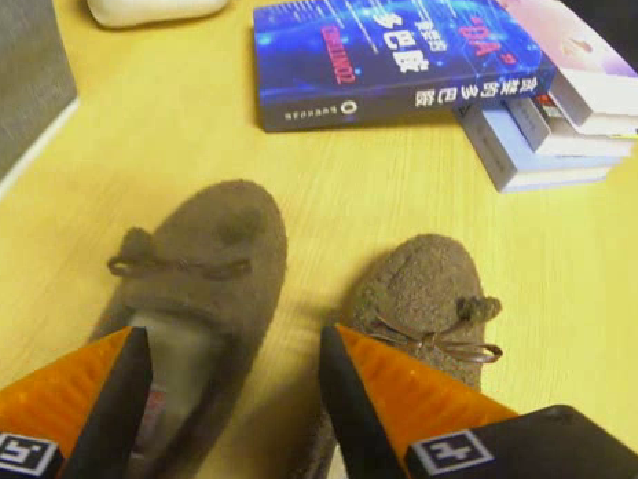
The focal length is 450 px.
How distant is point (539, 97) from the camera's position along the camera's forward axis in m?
0.366

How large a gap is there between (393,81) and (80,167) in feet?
0.875

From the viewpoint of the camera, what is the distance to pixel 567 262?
0.356m

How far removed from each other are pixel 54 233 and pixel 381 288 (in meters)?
0.227

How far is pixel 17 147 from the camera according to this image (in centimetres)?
29.0

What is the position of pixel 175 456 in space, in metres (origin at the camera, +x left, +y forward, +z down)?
(0.069, 0.210, 0.139)

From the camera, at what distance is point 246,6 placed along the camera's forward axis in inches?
18.83

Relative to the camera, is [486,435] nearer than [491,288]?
Yes

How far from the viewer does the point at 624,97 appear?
1.159 feet

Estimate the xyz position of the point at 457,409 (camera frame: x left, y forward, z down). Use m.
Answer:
(-0.037, 0.106, 0.051)

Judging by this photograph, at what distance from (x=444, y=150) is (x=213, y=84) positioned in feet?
0.755

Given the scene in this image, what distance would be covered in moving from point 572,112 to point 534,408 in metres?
0.282

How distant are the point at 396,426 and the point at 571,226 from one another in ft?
1.173

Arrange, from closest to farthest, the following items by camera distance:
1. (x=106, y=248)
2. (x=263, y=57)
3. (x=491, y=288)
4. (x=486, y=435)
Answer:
(x=486, y=435) < (x=106, y=248) < (x=491, y=288) < (x=263, y=57)

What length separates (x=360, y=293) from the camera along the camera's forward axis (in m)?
0.249

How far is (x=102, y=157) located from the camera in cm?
32.6

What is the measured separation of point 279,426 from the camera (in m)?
0.253

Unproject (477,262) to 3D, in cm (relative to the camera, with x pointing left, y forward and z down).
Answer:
(-12.5, 34.1, 2.4)

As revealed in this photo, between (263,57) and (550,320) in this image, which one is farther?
(263,57)

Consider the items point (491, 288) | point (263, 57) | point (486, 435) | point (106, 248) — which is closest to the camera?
point (486, 435)

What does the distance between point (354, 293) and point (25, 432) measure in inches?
9.71

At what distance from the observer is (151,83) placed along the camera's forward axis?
1.249 feet

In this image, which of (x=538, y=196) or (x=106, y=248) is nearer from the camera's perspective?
(x=106, y=248)
